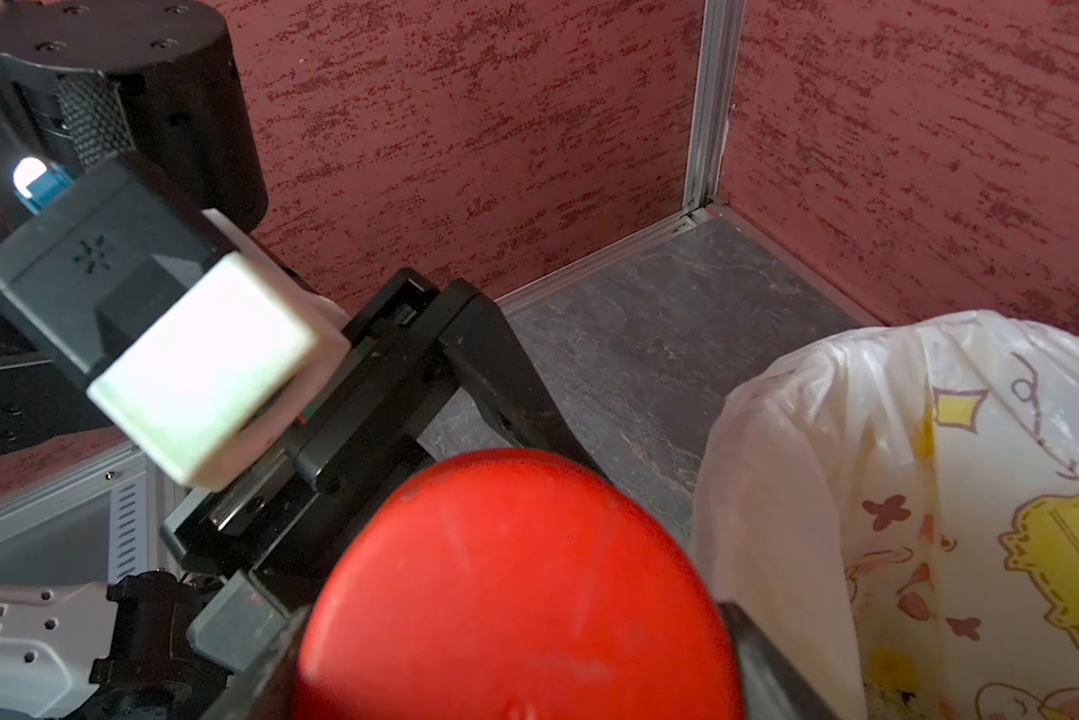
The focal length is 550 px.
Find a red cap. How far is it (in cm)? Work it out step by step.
Pixel: (523, 658)
Endpoints: (301, 640), (729, 640)
Span in the image = 729 - 301 = 428 px
Real span: about 6.0 cm
Distance = focal length * real span / span in the image = 550 * 6.0 / 428 = 7.7 cm
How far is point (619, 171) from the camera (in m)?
0.758
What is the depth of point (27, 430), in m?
0.188
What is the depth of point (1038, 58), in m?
0.417
